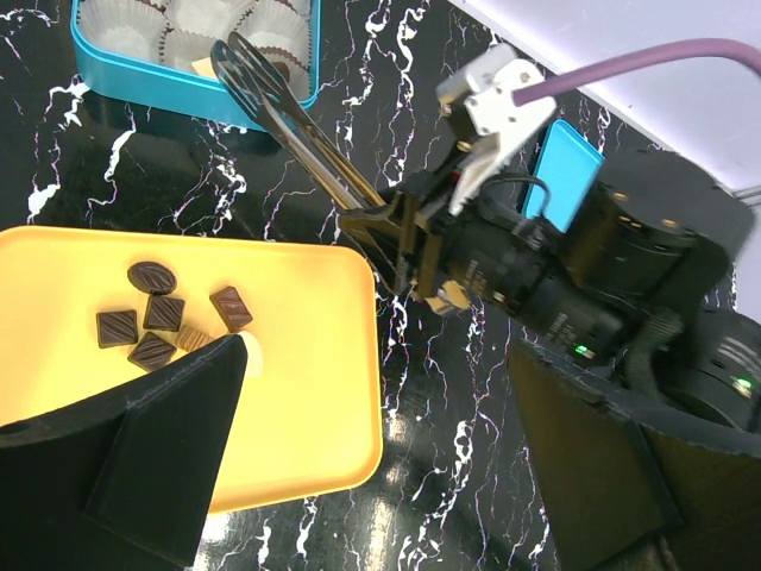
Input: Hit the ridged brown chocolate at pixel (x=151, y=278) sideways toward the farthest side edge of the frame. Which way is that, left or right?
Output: Right.
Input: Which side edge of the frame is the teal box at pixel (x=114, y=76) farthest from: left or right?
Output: Right.
